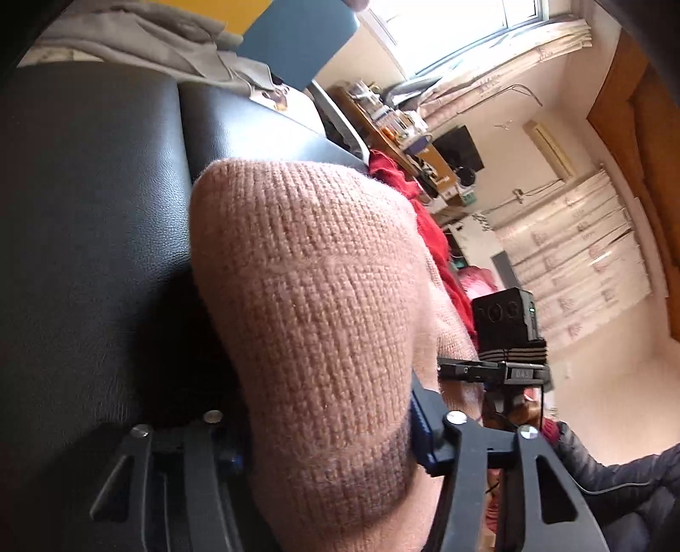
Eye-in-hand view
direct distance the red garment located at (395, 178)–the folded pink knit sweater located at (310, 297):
543 millimetres
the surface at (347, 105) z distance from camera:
1152 millimetres
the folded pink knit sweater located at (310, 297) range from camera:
78 millimetres
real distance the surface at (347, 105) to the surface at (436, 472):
1543 millimetres
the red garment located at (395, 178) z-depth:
532 millimetres
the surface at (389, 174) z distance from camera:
534 millimetres
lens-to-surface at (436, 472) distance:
68 millimetres
